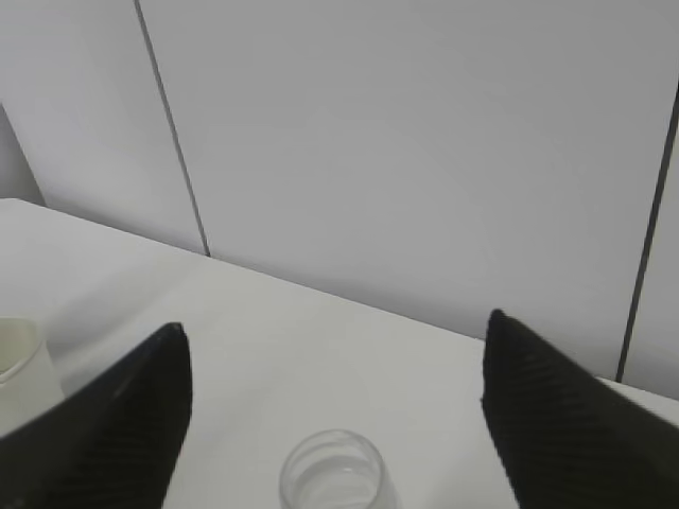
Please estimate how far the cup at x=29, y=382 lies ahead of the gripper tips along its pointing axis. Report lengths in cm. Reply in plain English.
The approach-axis offset between the TCP and the cup at x=29, y=382 is 16.8 cm.
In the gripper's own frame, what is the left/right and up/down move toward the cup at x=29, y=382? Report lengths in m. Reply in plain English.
The in-plane displacement from the gripper axis to the cup at x=29, y=382 amounts to 0.191 m to the left and 0.148 m down.
